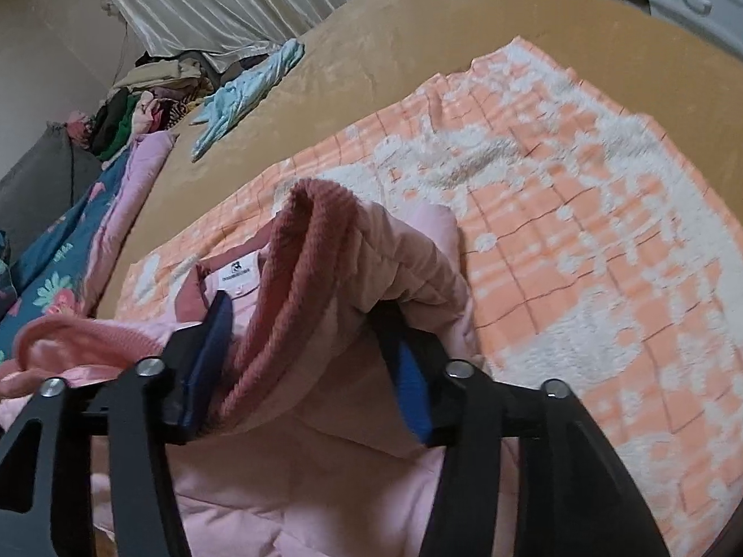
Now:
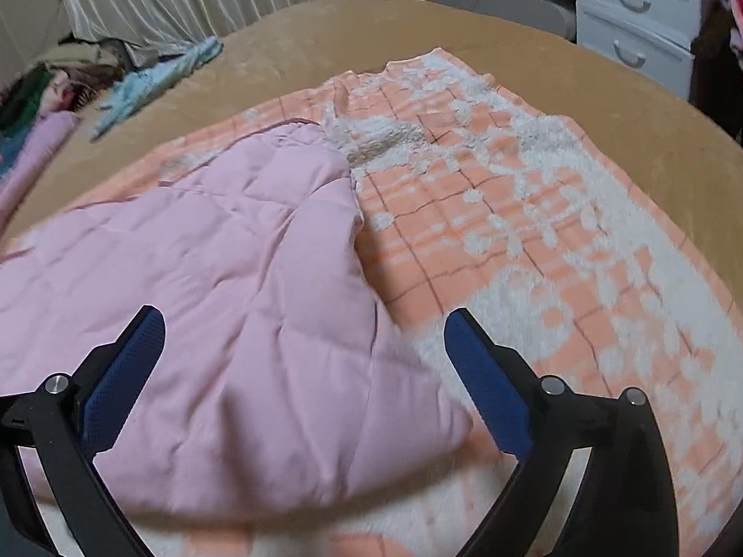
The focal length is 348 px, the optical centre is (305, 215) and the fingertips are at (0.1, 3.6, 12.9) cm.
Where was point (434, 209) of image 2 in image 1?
[532, 229]
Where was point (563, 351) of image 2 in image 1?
[631, 369]
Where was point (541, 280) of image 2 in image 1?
[620, 299]
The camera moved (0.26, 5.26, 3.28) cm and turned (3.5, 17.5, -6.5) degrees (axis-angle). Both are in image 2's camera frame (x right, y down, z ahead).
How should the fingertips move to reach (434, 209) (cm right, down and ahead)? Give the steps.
In image 1: (532, 229)
Lens distortion: too large to triangulate
Depth by eye ≈ 27.3 cm
Right of the camera ≈ 10.7 cm
Down from the camera ≈ -0.4 cm
From the fingertips = (right, down, depth) − fingertips = (10.7, -0.4, 27.3) − (0.1, 3.6, 12.9) = (10.6, -4.0, 14.4) cm
If I closed now, would that point be between the fingertips? no
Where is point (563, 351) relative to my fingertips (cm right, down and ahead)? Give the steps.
In image 1: (631, 369)
Lens distortion: too large to triangulate
Depth by eye ≈ 15.2 cm
Right of the camera ≈ 15.3 cm
Down from the camera ≈ 8.1 cm
From the fingertips = (right, down, depth) − fingertips = (15.3, 8.1, 15.2) − (0.1, 3.6, 12.9) = (15.2, 4.5, 2.3) cm
If I closed now, would that point be between the fingertips? no
